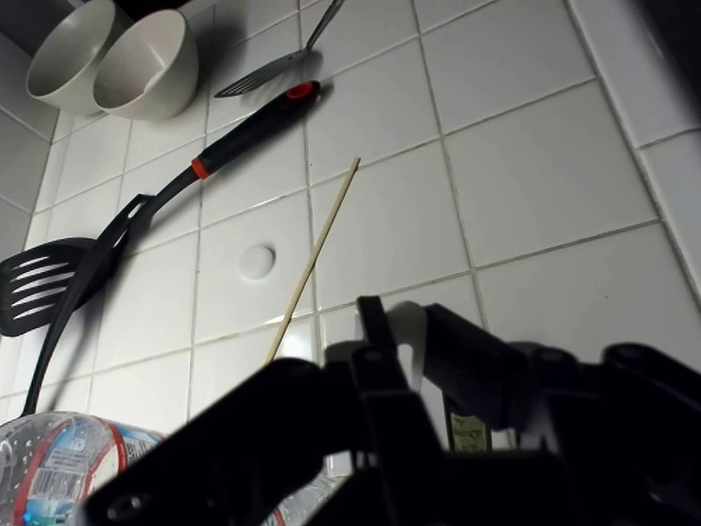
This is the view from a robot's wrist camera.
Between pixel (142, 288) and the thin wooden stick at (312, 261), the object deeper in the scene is pixel (142, 288).
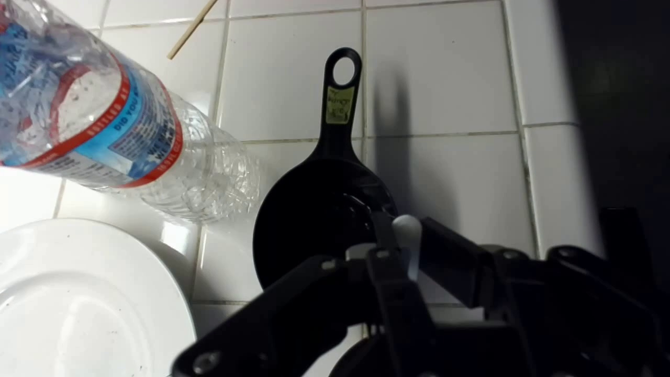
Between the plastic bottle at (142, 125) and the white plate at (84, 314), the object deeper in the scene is the white plate.
